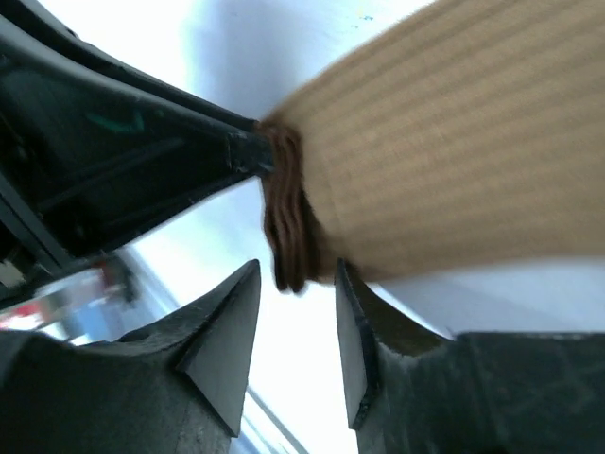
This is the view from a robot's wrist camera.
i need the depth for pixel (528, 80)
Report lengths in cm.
Depth: 9.1 centimeters.

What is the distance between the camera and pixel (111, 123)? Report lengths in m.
Looks like 0.118 meters.

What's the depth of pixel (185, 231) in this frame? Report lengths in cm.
Depth: 25.9 centimeters.

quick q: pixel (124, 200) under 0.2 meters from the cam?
Yep.

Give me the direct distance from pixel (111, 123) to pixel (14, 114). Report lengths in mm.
About 25 millimeters apart.

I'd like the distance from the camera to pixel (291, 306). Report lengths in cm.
Close to 20.0 centimeters.

